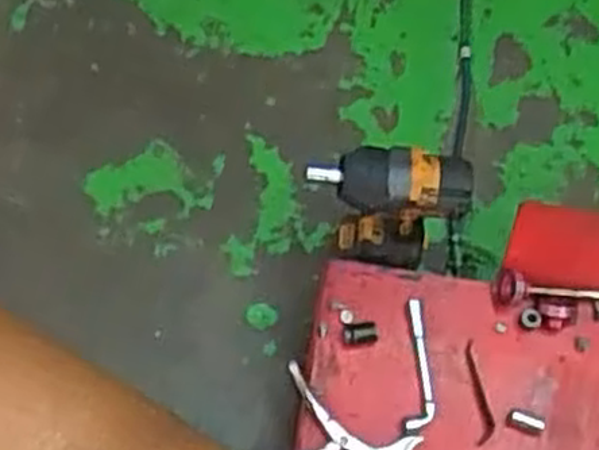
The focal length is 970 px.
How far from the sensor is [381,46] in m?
1.565

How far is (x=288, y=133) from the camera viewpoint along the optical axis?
4.920 ft

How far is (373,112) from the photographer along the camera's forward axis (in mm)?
1469

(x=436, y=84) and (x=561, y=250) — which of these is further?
(x=436, y=84)

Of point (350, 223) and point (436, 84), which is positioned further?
point (436, 84)

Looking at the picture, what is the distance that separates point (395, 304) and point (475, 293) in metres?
0.100

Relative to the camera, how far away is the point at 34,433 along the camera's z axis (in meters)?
0.207

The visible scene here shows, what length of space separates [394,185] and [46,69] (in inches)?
25.77

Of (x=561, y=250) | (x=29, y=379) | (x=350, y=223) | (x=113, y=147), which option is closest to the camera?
(x=29, y=379)

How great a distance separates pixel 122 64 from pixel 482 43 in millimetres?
565

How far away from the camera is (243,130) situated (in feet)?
4.788

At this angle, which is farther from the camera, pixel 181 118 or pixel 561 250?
pixel 181 118

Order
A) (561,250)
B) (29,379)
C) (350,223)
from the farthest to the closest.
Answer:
(350,223)
(561,250)
(29,379)

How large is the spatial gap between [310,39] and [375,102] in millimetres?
153

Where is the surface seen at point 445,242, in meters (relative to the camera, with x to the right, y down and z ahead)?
(0.208, 0.025, 1.380)

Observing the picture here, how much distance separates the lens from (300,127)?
59.18 inches

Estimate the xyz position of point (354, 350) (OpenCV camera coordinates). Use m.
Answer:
(0.066, 0.152, 1.181)

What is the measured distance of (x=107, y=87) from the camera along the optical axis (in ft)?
4.880

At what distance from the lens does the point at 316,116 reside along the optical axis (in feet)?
4.920

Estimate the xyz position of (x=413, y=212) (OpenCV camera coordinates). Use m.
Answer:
(0.137, -0.015, 1.164)

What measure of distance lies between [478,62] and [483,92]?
0.056 meters

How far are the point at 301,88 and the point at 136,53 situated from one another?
26.1 cm

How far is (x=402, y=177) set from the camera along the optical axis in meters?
1.145
